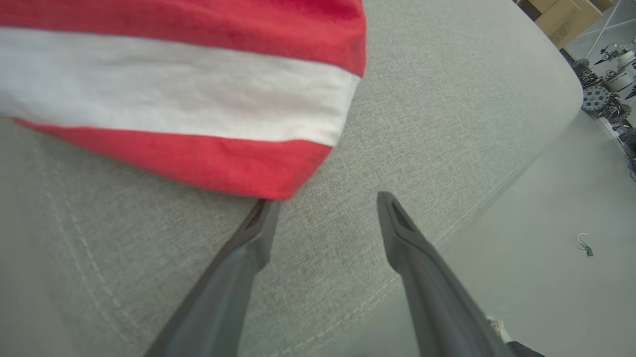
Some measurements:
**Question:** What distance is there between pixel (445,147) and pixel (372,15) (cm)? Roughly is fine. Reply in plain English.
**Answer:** The estimated distance from pixel (372,15) to pixel (445,147) is 14 cm.

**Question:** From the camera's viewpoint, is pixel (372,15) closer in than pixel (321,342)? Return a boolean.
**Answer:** false

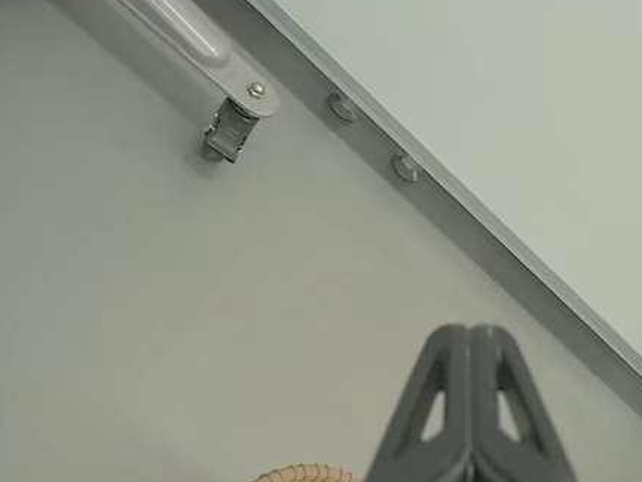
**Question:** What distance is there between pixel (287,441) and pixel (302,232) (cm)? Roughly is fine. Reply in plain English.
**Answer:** The estimated distance from pixel (302,232) to pixel (287,441) is 21 cm.

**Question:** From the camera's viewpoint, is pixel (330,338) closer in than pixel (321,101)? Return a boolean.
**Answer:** true

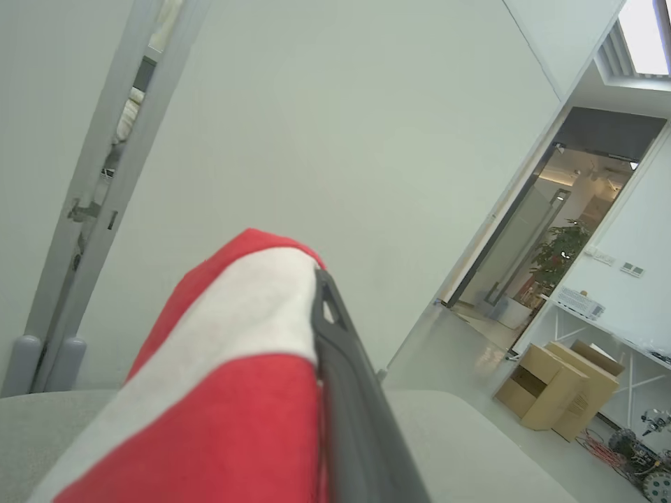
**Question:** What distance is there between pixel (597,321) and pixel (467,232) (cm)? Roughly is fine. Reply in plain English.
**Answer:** The estimated distance from pixel (467,232) to pixel (597,321) is 252 cm.

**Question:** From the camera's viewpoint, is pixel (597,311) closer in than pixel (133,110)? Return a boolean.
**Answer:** false

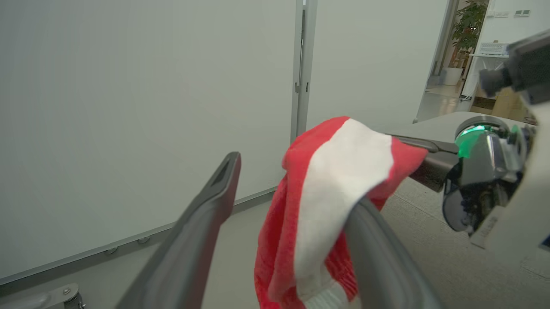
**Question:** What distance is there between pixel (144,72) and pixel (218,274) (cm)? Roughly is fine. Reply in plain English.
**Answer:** The estimated distance from pixel (218,274) to pixel (144,72) is 58 cm.

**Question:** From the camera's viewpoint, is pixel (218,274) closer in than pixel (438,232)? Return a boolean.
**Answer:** false

